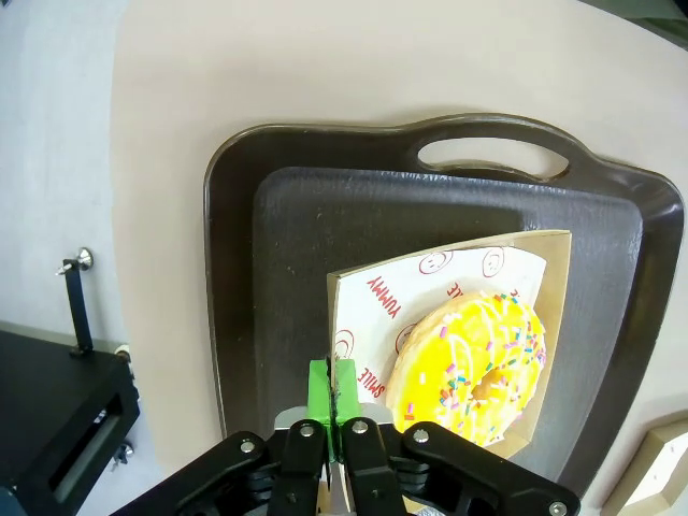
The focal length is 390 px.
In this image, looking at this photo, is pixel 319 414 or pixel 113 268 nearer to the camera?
pixel 319 414

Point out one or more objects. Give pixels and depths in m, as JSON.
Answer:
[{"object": "yellow-iced donut", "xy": [473, 367], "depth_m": 0.166}, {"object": "paper-lined cardboard box", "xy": [554, 253], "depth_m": 0.188}]

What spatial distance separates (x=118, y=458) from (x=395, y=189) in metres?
1.65

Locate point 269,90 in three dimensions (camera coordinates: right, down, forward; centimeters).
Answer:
(-3.8, -9.0, 18.7)

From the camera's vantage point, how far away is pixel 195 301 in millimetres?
217

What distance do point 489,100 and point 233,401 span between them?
0.733 ft

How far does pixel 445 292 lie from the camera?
171 mm

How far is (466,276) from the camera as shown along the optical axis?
172mm

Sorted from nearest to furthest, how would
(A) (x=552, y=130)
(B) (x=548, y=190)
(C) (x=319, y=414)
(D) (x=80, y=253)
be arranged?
(C) (x=319, y=414) < (A) (x=552, y=130) < (B) (x=548, y=190) < (D) (x=80, y=253)

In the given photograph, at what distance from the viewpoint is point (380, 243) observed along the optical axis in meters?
0.21

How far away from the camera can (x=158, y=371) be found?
23.0cm

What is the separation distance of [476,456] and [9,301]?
5.594 ft

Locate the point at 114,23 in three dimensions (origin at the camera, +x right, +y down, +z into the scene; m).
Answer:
(-0.677, -0.711, 0.852)

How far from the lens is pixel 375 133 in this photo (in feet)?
0.55

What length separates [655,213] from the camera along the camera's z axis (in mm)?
196

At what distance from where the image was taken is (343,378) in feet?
0.43

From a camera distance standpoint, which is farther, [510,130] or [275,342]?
[275,342]

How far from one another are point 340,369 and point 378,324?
3.4 cm
